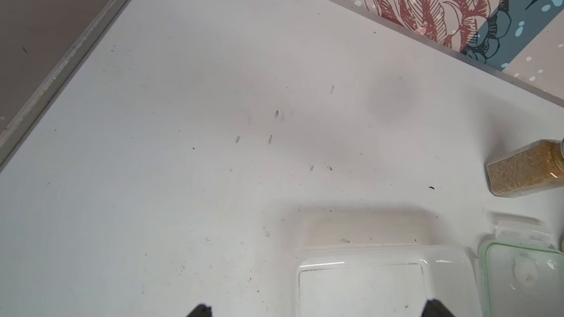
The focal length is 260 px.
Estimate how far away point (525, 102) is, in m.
0.45
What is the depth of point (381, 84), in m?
0.40
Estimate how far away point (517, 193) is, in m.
0.35
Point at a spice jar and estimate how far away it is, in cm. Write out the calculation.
Pixel: (546, 165)
Opposite edges: (540, 140), (551, 188)
Span in pixels = sqrt((551 - 540)^2 + (188 - 140)^2) = 49 px
True span ≈ 5.6 cm
Distance = focal length * true span / span in pixels = 260 * 5.6 / 49 = 29.7 cm
